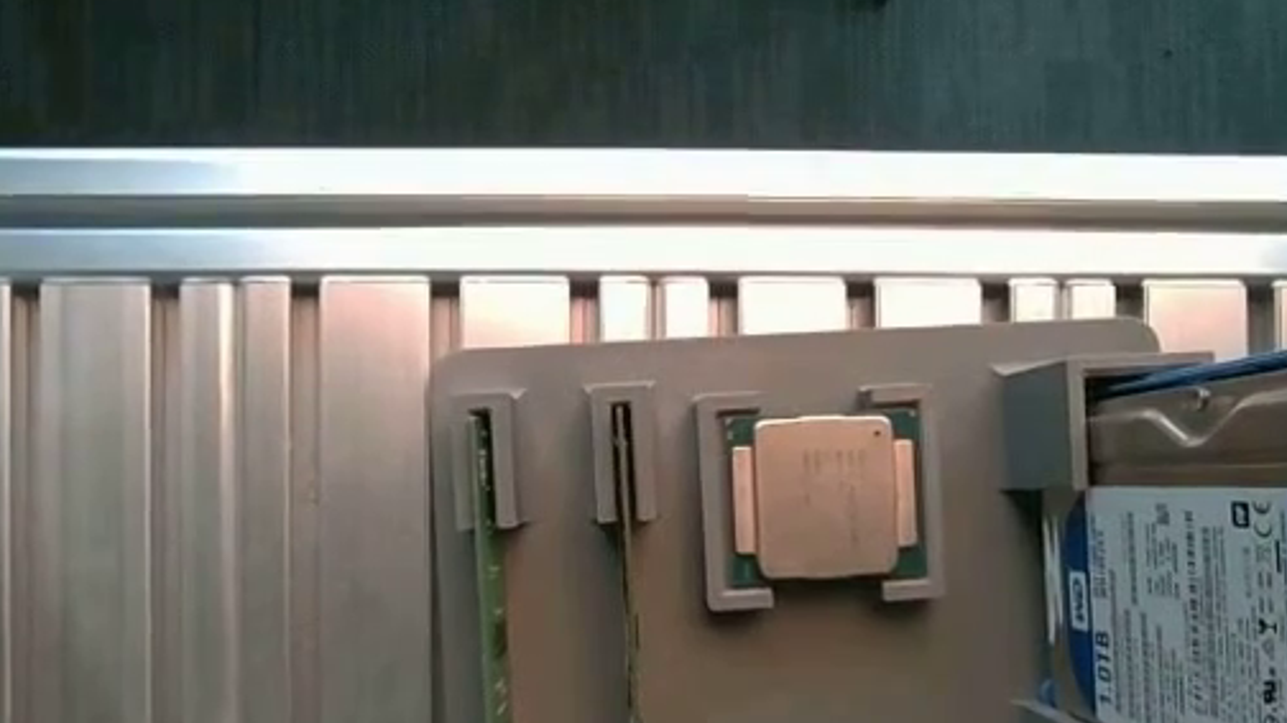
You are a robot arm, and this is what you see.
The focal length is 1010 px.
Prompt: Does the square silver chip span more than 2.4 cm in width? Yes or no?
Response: yes

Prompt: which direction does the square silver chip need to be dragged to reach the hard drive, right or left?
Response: right

